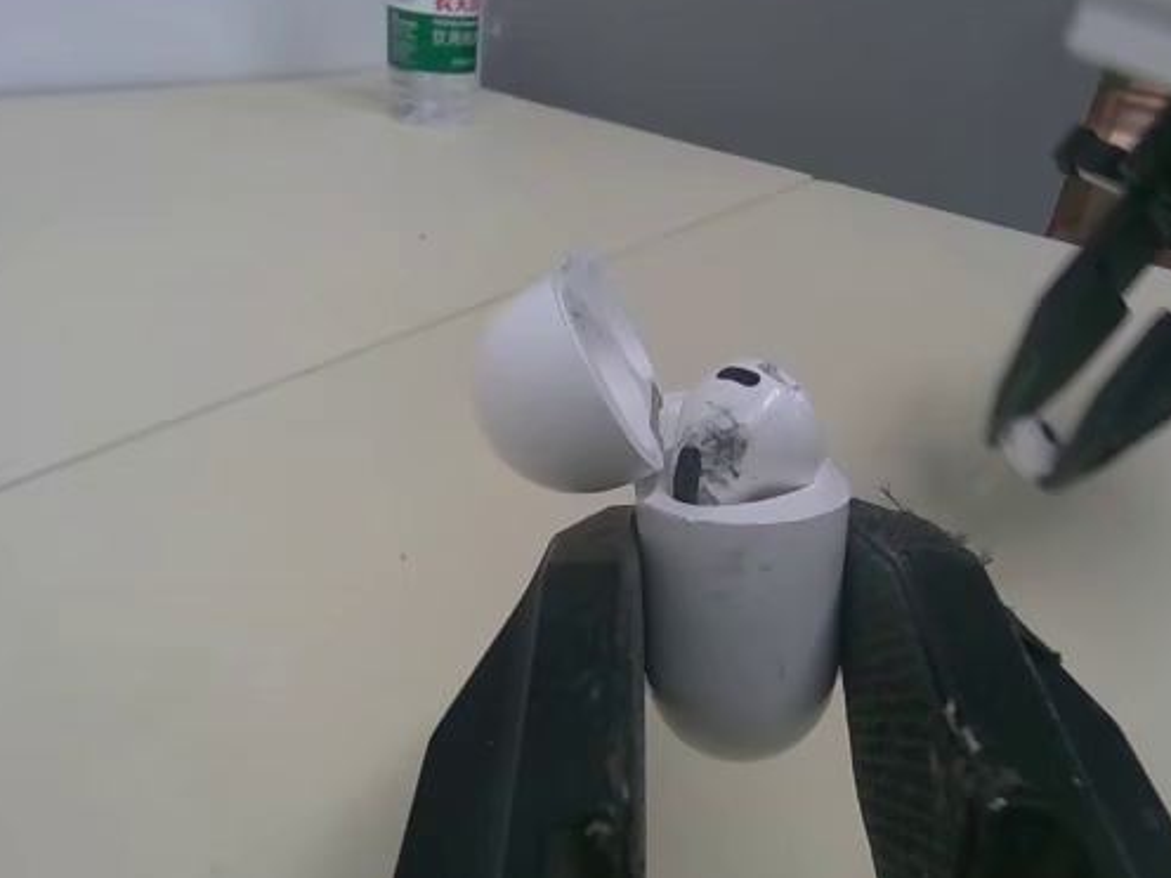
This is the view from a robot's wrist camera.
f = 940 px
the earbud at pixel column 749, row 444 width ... 0.5 inches.
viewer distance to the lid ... 3.2 inches.
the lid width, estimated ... 0.7 inches.
